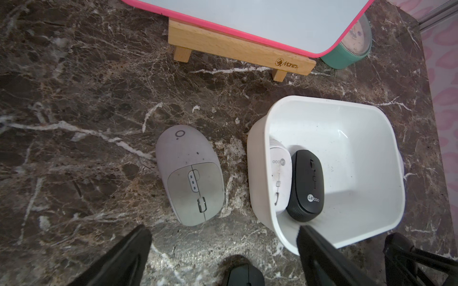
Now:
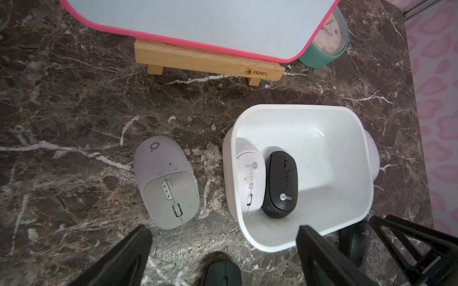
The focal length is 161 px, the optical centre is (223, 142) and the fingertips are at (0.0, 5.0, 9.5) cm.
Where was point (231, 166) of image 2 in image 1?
[263, 158]
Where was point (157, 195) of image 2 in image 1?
[182, 186]
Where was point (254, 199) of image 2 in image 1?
[280, 199]
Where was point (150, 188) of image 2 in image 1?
[176, 178]
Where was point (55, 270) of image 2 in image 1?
[66, 264]
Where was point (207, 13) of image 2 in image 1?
out of view
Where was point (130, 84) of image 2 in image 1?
[155, 70]
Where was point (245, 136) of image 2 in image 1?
[269, 132]
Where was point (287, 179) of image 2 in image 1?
[314, 179]
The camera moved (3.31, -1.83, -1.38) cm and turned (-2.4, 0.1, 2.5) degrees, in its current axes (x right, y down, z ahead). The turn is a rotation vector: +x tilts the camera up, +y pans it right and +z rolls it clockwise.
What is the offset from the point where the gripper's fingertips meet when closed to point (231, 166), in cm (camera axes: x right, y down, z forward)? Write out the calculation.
Match in image 1: (263, 158)
Lens distortion: small
Without the rotation = (263, 158) rotated by (2.4, -0.1, -2.5) degrees = (263, 149)
Parallax in x = 263 − 231 = 32 px
Pixels from centre = 263 − 223 = 40 px
Depth = (focal length × move right − pixels from centre × move ahead) / parallax = (161 × 3.31 − 40 × (-1.38)) / 32 = (532.91 − (-55.2)) / 32 = 588.11 / 32 = 18.4 cm
Right of the camera ≈ 0.8 cm
Down from the camera ≈ 2.6 cm
From the fingertips = (right, down, depth) − fingertips = (0.8, 2.6, 18.4) − (0.0, 5.0, 9.5) = (0.8, -2.4, 8.9) cm
If I closed now, would that point be between the fingertips? no
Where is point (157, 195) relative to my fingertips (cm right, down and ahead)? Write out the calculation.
Match in image 1: (182, 186)
Lens distortion: small
Without the rotation = (182, 186) rotated by (2.4, -0.1, -2.5) degrees = (184, 181)
Parallax in x = 184 − 157 = 27 px
Pixels from centre = 184 − 223 = -39 px
Depth = (focal length × move right − pixels from centre × move ahead) / parallax = (161 × 3.31 − (-39) × (-1.38)) / 27 = (532.91 − 53.82) / 27 = 479.09 / 27 = 17.7 cm
Right of the camera ≈ -7.3 cm
Down from the camera ≈ 5.4 cm
From the fingertips = (right, down, depth) − fingertips = (-7.3, 5.4, 17.7) − (0.0, 5.0, 9.5) = (-7.3, 0.4, 8.2) cm
If I closed now, would that point be between the fingertips? no
